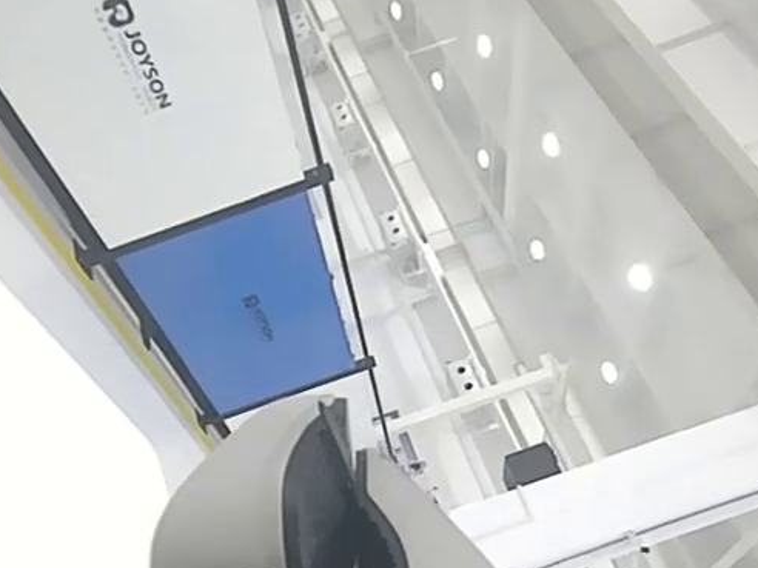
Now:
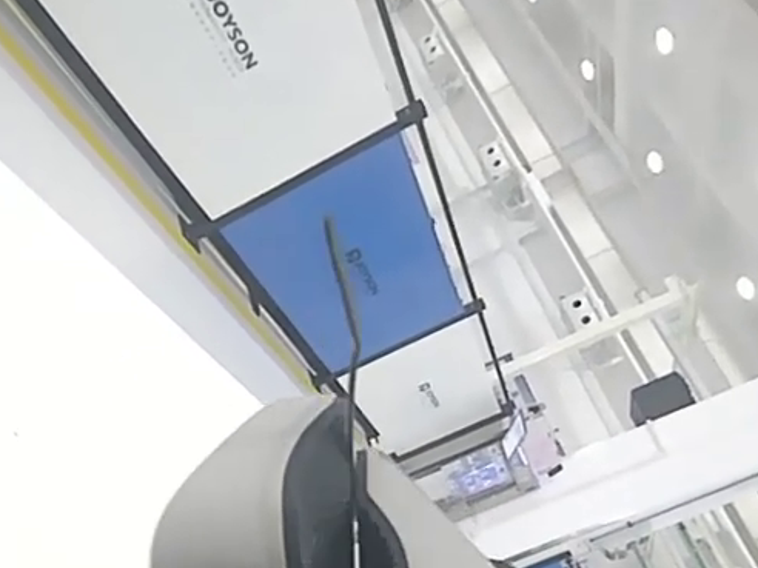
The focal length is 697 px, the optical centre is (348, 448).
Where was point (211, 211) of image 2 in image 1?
[109, 240]
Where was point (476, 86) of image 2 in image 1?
[381, 157]
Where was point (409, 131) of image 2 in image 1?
[315, 190]
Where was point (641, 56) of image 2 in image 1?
[530, 154]
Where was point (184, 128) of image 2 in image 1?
[88, 156]
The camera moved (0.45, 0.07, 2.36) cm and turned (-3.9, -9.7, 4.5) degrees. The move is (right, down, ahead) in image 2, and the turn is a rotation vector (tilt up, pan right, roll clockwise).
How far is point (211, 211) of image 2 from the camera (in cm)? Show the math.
Match in image 1: (109, 240)
Lens distortion: small
Without the rotation = (109, 240) rotated by (3.9, 9.7, -4.5) degrees = (214, 212)
Shift in x = 214 - 211 = 3 px, too small to triangulate
Depth by eye ≈ 266.3 cm
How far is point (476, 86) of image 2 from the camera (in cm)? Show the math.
Match in image 1: (381, 157)
Lens distortion: small
Without the rotation = (381, 157) rotated by (3.9, 9.7, -4.5) degrees = (478, 86)
Shift in x = 478 - 476 = 2 px, too small to triangulate
Depth by eye ≈ 643.0 cm
